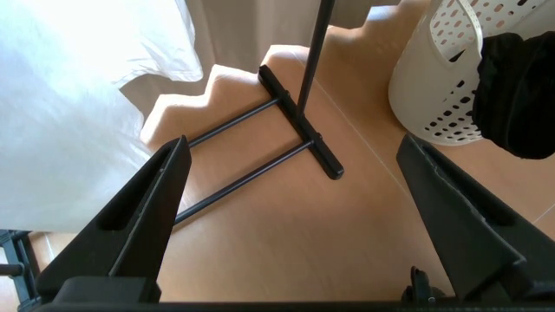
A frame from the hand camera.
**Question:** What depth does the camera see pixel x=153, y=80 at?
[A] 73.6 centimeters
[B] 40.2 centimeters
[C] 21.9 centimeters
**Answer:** A

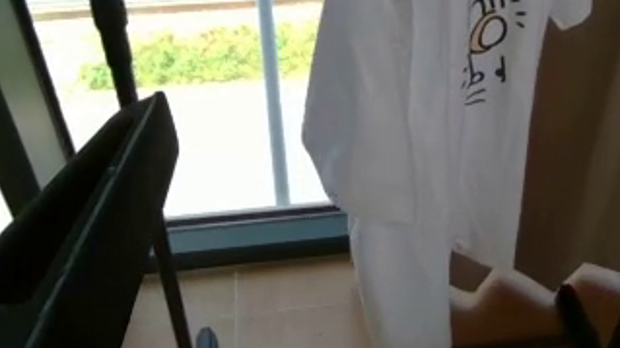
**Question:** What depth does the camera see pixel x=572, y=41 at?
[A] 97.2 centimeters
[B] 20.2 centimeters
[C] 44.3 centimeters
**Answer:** A

